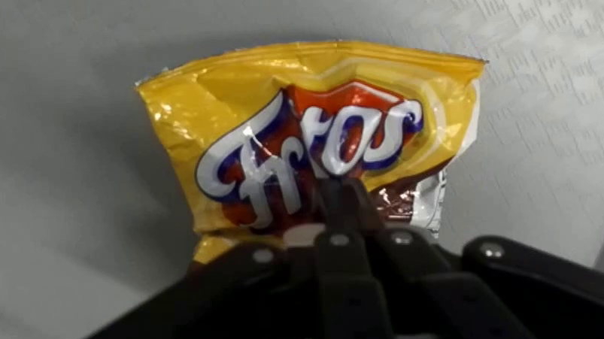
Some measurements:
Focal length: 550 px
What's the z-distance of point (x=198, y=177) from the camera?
18.1cm.

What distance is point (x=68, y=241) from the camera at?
23.2cm.

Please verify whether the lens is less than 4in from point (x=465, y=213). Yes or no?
No.

